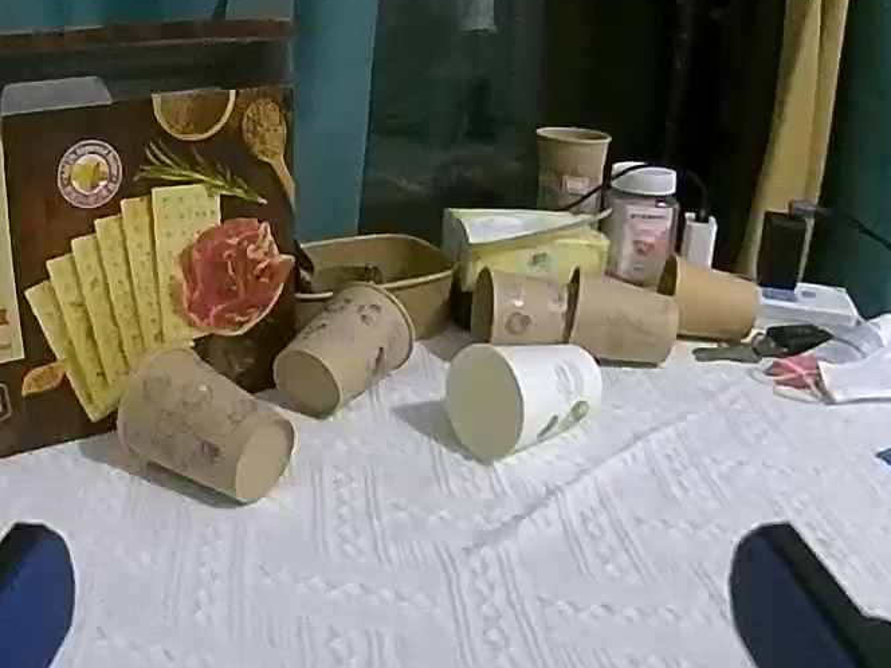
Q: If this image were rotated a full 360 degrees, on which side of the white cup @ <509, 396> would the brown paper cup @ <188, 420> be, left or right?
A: Left.
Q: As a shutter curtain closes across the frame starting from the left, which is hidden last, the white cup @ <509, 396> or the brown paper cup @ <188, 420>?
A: The white cup.
